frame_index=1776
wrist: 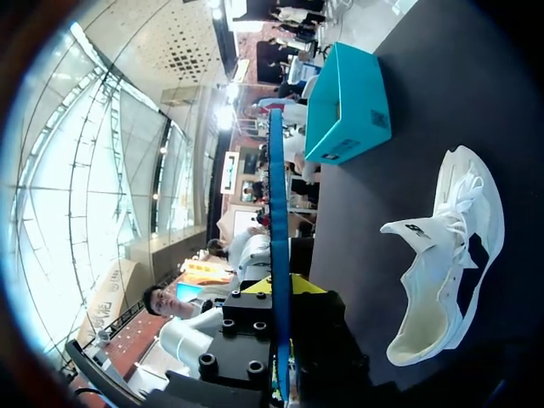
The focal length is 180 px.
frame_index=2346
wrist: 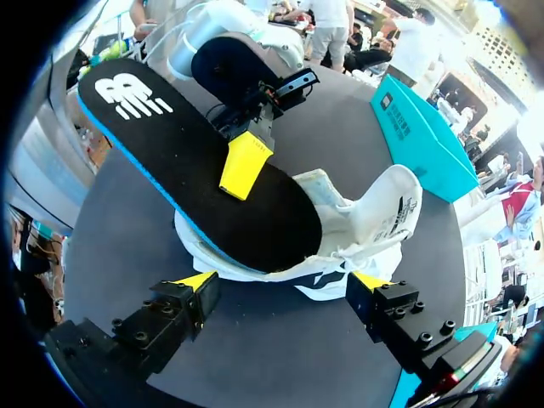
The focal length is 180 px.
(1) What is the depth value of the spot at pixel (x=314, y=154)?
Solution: 0.32 m.
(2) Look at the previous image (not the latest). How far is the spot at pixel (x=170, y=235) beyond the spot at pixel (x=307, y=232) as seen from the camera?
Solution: 2.50 m.
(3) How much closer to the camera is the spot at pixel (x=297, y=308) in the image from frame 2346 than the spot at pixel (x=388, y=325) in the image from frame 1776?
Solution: 0.07 m.
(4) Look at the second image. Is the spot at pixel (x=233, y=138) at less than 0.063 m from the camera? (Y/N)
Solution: N.
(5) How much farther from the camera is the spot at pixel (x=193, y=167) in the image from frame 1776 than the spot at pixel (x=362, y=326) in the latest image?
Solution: 5.62 m.
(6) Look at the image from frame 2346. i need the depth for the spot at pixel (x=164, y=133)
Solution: 0.08 m.
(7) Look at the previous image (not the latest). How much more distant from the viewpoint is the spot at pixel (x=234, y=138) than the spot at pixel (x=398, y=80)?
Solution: 5.95 m.
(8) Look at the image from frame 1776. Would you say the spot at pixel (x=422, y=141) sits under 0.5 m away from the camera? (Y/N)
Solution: Y.
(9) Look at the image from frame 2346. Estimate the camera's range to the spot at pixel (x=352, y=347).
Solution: 0.19 m.
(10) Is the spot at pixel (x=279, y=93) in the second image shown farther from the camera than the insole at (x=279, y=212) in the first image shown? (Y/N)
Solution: Y.
